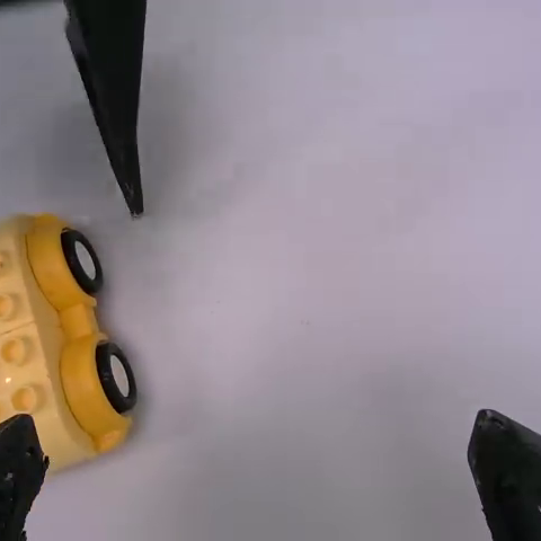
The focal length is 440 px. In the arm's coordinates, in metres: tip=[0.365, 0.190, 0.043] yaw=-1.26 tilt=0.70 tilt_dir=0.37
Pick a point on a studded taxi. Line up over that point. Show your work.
Studded taxi: pixel (20, 339)
Spot straight below the gripper: (266, 415)
Error right in the image ≈ -0.079 m
Error up in the image ≈ 0.025 m
Image right, in the arm's axes = (cos(yaw), sin(yaw)) = (cos(-1.26), sin(-1.26)) = (0.306, -0.952)
Image up, in the arm's axes = (-sin(yaw), cos(yaw)) = (0.952, 0.306)
Move = error right × image right + error up × image up = -0.079 × (0.306, -0.952) + 0.025 × (0.952, 0.306) = (0.000, 0.083) m
New position = tip + move = (0.365, 0.190) + (0.000, 0.083) = (0.365, 0.273) m
Distance to move = √(0.000² + 0.083²) = 0.083 m
Lined up already (within 0.02 m)? 0.083 ≥ 0.02, so no
